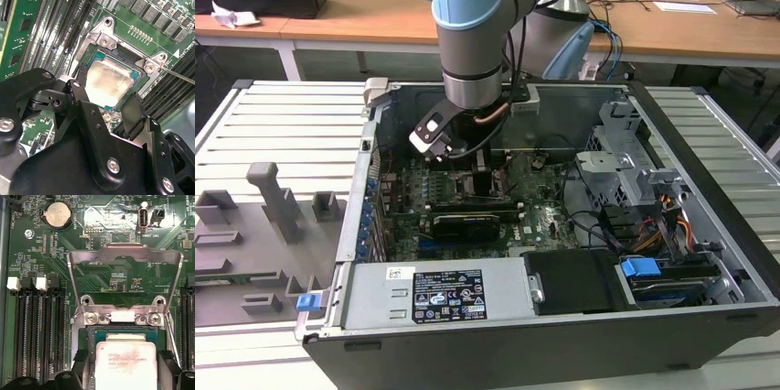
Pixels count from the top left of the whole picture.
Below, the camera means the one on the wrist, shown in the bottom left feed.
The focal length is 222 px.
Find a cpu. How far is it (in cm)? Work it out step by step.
Pixel: (123, 371)
Endpoints: (94, 368), (157, 368)
Size in pixels = 157 − 94 = 63 px
True size ≈ 4.3 cm
Depth = focal length × true size ÷ size in pixels = 222 × 4.3 ÷ 63 = 15.2 cm
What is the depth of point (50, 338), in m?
0.165
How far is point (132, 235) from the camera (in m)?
0.173
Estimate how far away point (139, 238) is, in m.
0.172
